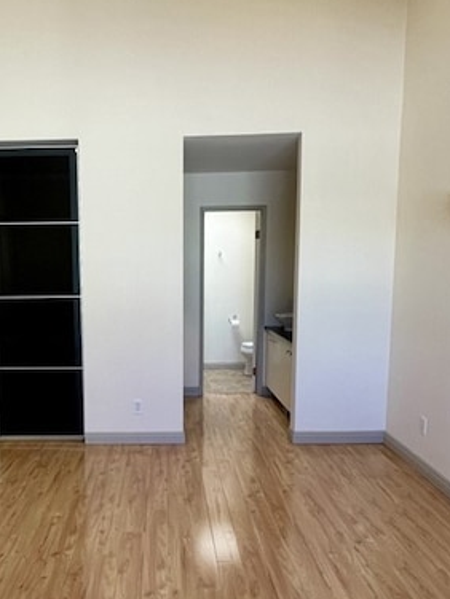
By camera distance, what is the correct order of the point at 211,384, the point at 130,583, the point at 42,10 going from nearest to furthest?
the point at 130,583 → the point at 42,10 → the point at 211,384

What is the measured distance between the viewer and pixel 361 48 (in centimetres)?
462

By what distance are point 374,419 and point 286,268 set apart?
7.45 ft

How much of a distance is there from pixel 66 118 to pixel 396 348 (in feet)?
10.3

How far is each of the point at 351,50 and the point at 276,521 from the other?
11.3 feet

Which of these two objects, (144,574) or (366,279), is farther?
(366,279)

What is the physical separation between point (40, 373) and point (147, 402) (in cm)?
95

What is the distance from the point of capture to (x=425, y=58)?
4.36 meters

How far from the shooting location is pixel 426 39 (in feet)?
14.2

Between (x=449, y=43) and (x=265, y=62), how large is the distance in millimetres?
1225

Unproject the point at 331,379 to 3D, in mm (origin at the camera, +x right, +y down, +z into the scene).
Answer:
(818, 682, 4833)

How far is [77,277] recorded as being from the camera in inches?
180

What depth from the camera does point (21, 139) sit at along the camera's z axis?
4.40 m

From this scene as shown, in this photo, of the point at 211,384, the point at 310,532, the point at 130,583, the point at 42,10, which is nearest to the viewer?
the point at 130,583

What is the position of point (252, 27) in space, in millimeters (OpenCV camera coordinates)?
(156, -2015, 4515)

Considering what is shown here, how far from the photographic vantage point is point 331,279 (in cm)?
475

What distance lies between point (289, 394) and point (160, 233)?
1.93 metres

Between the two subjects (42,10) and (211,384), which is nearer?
(42,10)

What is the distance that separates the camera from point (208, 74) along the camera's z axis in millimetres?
4516

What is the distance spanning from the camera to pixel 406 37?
4634mm

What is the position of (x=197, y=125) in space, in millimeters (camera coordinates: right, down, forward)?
(-259, -1334, 4537)

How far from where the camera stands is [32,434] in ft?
15.3

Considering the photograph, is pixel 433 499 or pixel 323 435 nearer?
pixel 433 499
